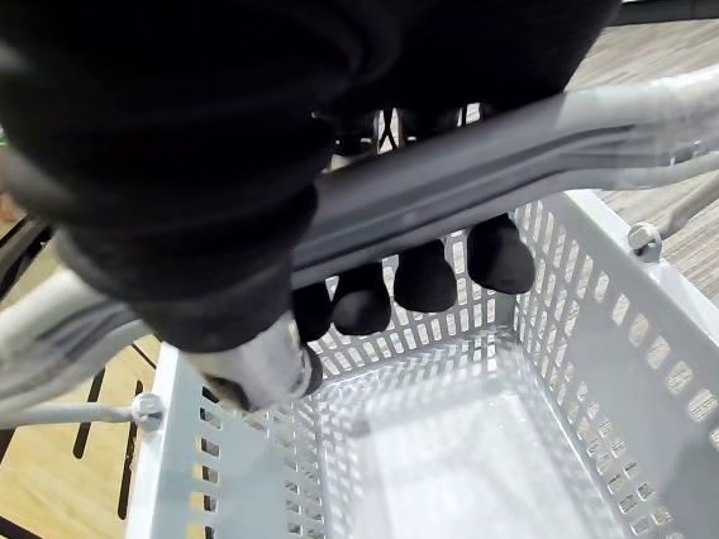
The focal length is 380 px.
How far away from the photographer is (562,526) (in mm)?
273

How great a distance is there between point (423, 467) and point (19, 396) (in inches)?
12.60

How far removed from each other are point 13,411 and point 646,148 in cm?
13.8

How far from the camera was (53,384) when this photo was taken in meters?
0.07

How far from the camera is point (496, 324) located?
1.254ft

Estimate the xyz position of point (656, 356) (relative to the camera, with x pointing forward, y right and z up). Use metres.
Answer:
(0.181, 0.141, -0.041)

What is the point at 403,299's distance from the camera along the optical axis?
119mm

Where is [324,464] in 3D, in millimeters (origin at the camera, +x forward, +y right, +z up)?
(346, -32, -182)

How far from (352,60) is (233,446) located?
0.799 ft

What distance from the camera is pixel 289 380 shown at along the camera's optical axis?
3.33 inches

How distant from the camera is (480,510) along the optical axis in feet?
0.98

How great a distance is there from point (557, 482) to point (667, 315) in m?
0.19

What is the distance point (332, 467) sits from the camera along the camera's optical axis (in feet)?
1.13

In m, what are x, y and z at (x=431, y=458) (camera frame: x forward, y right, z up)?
(0.331, 0.063, -0.168)

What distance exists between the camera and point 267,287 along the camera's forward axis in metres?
0.06

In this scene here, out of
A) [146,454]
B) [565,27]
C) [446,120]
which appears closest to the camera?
[565,27]

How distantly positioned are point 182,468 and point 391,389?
22.4 cm

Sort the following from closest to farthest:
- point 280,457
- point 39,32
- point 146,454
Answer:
point 39,32 < point 146,454 < point 280,457

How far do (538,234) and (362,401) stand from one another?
228 millimetres

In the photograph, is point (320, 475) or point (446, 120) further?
point (320, 475)

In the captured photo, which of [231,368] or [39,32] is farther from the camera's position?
[231,368]

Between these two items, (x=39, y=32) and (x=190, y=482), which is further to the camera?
(x=190, y=482)

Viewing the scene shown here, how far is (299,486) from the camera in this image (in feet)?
0.98
